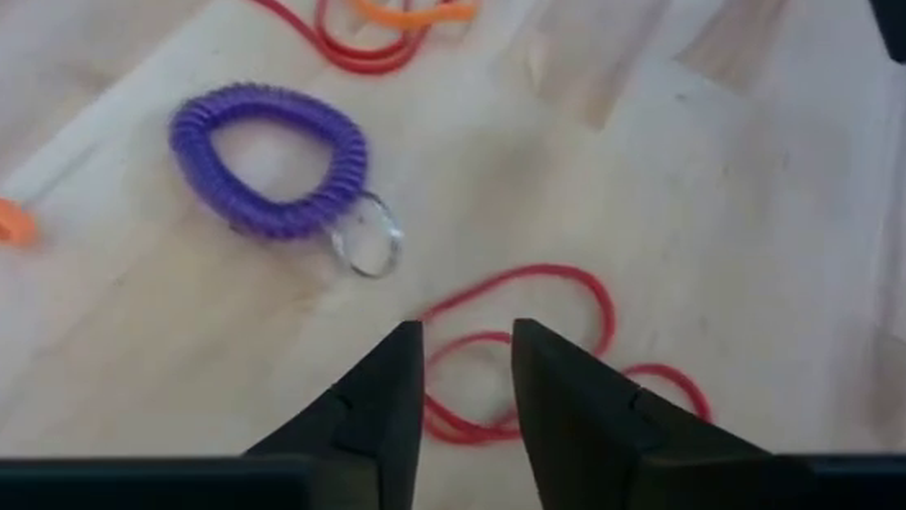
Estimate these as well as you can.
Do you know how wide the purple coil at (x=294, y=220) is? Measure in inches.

2.1

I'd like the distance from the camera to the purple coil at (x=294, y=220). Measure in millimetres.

134

